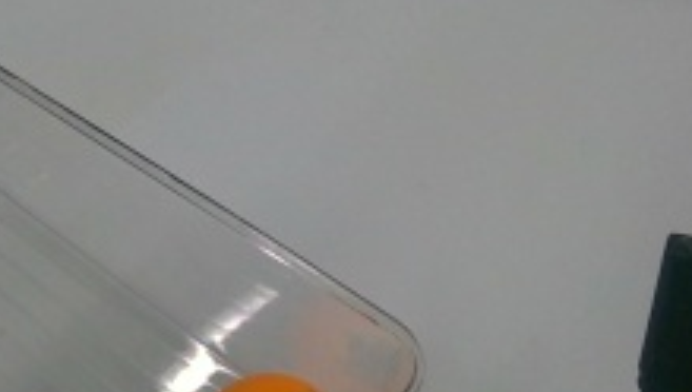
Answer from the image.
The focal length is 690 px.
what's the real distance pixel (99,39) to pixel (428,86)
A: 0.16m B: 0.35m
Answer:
A
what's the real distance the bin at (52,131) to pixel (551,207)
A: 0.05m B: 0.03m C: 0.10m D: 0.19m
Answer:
D
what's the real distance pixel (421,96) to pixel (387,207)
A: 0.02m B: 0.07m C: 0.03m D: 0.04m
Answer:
B
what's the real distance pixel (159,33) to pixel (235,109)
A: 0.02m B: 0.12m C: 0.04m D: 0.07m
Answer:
D
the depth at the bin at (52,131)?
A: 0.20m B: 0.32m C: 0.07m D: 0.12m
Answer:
A
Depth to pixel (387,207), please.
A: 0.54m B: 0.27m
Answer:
B
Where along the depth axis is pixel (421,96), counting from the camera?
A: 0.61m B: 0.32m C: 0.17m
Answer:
B
